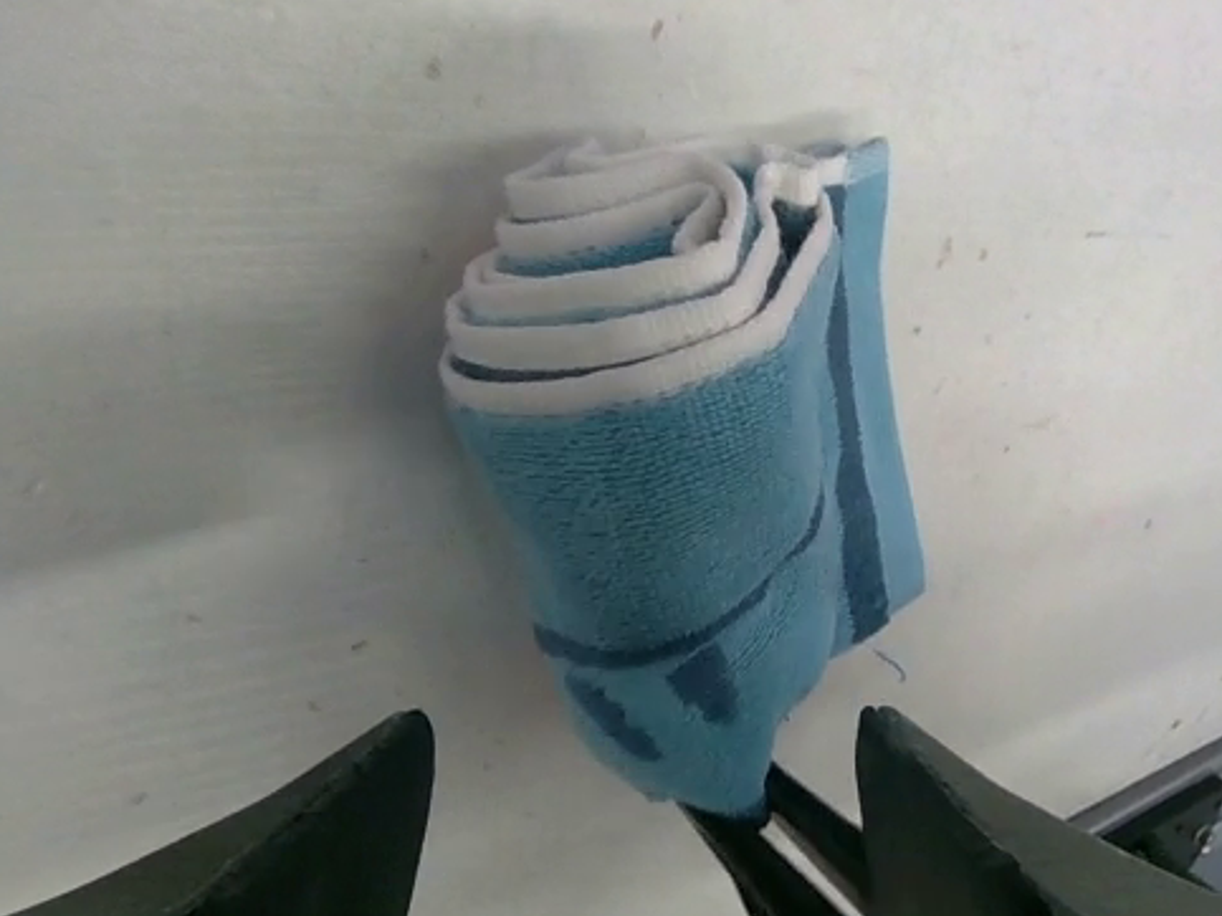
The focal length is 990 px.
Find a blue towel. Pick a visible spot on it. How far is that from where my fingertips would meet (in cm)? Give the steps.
Where the fingertips would meet: at (647, 720), depth ≈ 14.8 cm
Blue towel: at (666, 365), depth ≈ 14.3 cm
Ahead = object depth - fingertip depth = 14.3 - 14.8 = -0.5 cm
Right of the fingertips ≈ 0.3 cm
Down from the fingertips ≈ -5.2 cm
Straight-line distance = sqrt(ahead^2 + right^2 + down^2) = sqrt((-0.5)^2 + 0.3^2 + (-5.2)^2) = 5.2 cm
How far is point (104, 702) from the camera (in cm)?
17.8
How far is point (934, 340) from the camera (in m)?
0.264
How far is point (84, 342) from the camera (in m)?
0.151
